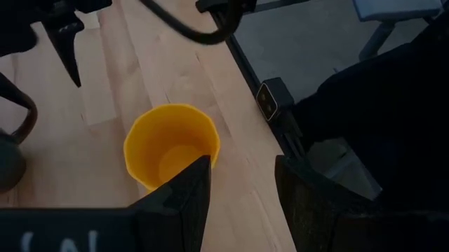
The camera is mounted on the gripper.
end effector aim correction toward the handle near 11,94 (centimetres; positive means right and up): [-21.7, 1.2]
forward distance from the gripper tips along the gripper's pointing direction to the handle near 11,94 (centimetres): 11.7
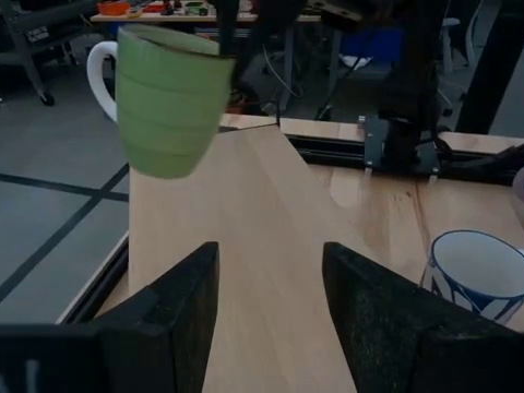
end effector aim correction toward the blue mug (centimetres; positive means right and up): [20.2, -11.7]
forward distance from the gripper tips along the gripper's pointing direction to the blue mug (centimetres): 18.1
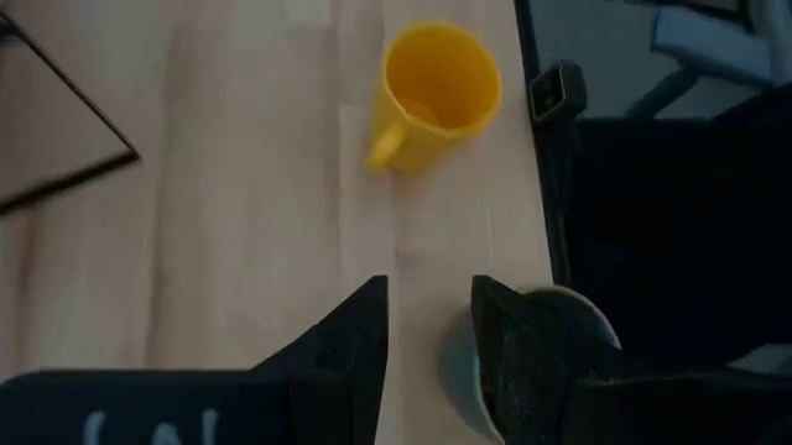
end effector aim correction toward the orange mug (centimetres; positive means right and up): [2.3, 4.4]
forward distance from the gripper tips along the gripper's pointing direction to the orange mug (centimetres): 26.8
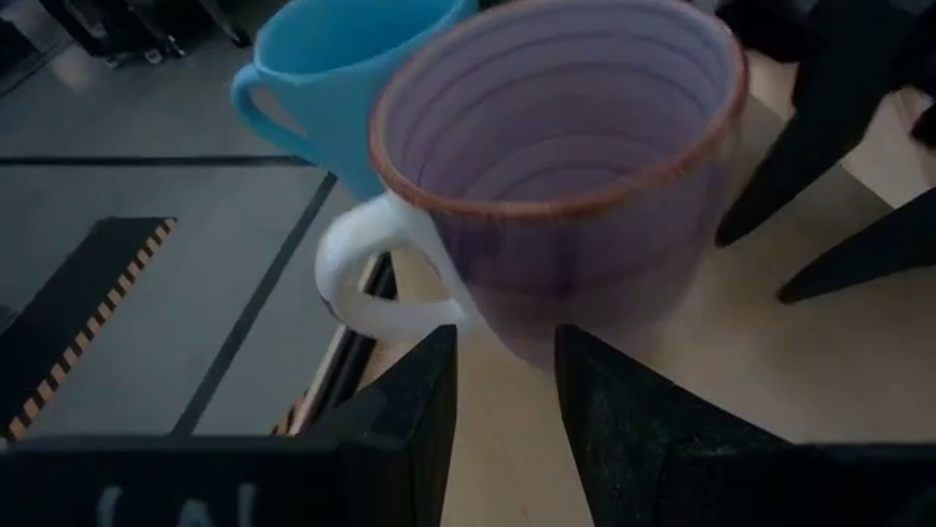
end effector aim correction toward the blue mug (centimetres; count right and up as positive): [-7.4, 7.6]
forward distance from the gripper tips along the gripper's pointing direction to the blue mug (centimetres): 14.0
